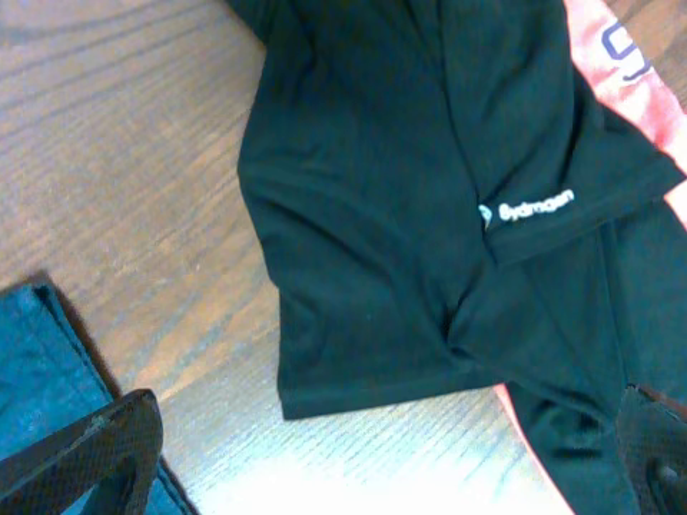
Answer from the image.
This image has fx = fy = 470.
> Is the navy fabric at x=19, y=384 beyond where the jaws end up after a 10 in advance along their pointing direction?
Nope.
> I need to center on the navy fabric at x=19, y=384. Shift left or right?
Left.
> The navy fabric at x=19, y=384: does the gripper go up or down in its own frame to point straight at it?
Down.
